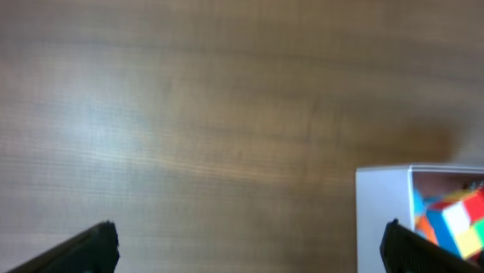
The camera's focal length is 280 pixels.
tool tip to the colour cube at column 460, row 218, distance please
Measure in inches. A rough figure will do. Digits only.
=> 11
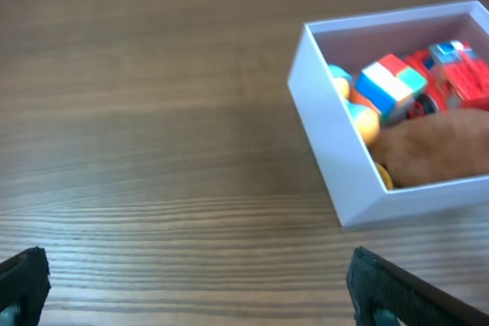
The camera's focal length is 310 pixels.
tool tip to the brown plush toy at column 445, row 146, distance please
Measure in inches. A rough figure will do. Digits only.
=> 11
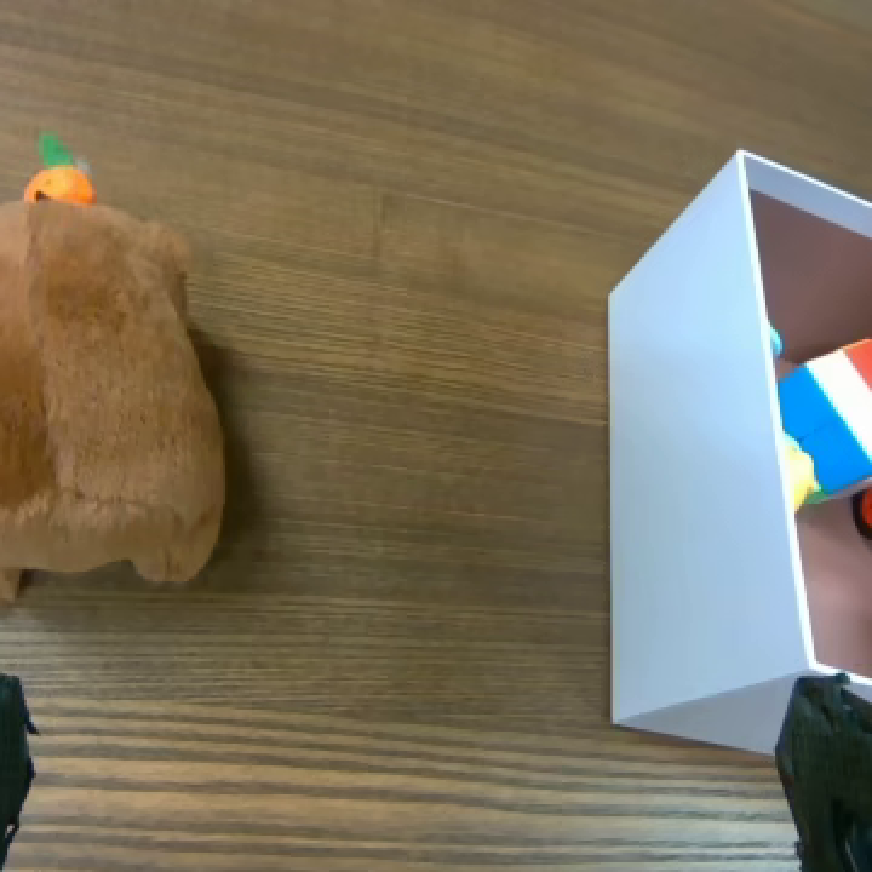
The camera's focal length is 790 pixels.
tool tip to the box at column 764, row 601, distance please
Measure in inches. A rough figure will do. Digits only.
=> 6
